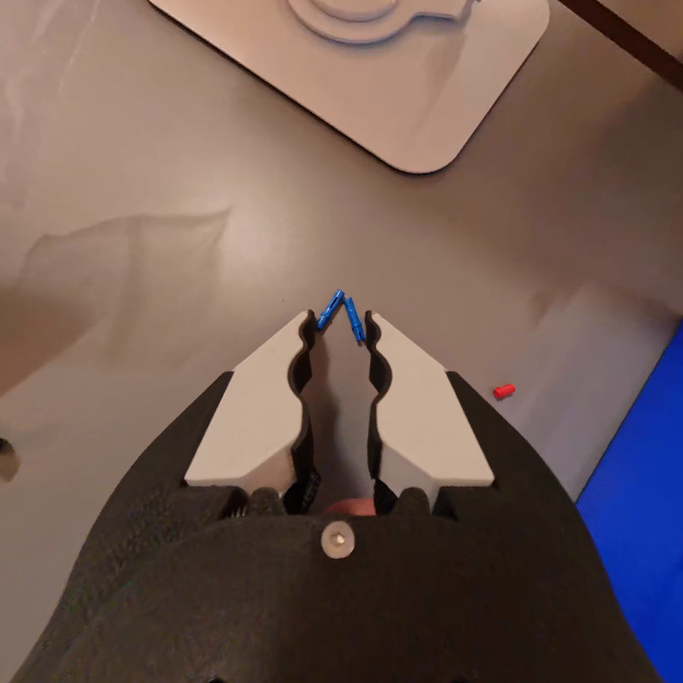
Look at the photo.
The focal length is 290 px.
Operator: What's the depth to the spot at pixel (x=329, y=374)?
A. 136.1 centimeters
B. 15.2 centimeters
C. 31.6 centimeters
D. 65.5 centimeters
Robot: B
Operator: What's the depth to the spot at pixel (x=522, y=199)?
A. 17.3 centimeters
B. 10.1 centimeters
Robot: A
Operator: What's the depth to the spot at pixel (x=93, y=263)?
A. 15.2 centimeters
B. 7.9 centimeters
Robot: A
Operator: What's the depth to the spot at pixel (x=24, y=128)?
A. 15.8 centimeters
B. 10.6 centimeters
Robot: A
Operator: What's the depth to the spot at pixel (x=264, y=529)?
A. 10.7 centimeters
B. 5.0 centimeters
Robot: B
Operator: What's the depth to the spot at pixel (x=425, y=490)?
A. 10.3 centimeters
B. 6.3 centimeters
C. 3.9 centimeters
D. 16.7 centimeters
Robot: B
